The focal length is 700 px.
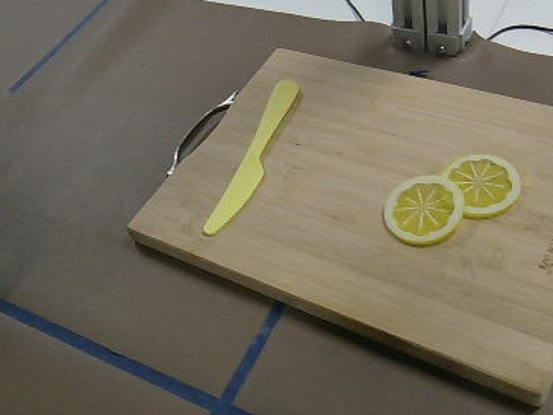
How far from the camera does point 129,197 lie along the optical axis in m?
0.599

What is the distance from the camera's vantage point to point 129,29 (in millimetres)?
769

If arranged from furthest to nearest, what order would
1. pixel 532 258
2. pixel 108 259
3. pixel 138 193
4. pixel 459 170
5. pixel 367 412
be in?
pixel 138 193 → pixel 108 259 → pixel 459 170 → pixel 532 258 → pixel 367 412

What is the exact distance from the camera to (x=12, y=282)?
0.564 m

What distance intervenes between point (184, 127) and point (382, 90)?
18.3 centimetres

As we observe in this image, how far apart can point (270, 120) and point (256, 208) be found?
0.310 feet

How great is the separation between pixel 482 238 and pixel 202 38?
386mm

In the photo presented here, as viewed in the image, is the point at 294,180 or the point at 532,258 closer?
the point at 532,258

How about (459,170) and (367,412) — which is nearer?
(367,412)

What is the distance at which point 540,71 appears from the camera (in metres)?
0.593

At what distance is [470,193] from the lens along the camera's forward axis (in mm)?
502

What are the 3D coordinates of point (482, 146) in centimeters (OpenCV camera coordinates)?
(15.8, -4.7, 53.3)

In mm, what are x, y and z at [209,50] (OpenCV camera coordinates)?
(-68, -159, 713)

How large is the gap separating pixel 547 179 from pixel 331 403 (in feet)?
0.735

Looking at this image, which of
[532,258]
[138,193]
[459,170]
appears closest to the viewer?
[532,258]

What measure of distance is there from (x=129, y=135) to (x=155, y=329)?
21.8 cm

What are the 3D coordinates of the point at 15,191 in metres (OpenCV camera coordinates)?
(-0.233, -0.014, 0.634)

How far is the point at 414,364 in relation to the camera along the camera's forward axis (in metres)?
0.447

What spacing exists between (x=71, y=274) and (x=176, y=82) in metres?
0.230

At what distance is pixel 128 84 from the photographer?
0.705m

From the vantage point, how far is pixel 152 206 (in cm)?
56.5

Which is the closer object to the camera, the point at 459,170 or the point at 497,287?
the point at 497,287

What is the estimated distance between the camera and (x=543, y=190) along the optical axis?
0.495 meters
